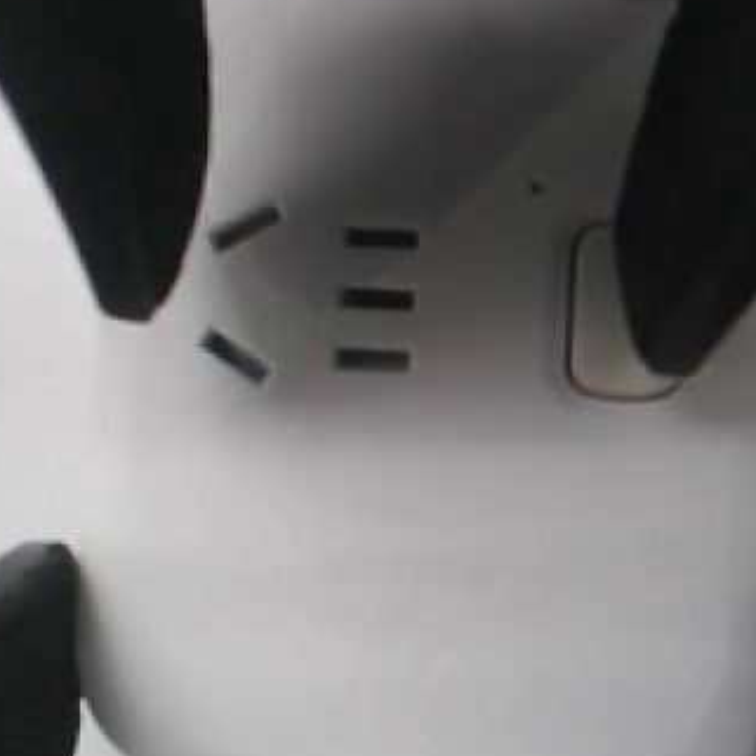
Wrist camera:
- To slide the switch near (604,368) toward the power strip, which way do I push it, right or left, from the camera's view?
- left
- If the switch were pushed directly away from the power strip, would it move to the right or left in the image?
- right
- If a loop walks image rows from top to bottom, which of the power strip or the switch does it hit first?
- the switch
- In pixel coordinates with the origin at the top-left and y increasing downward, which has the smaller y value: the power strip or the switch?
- the switch
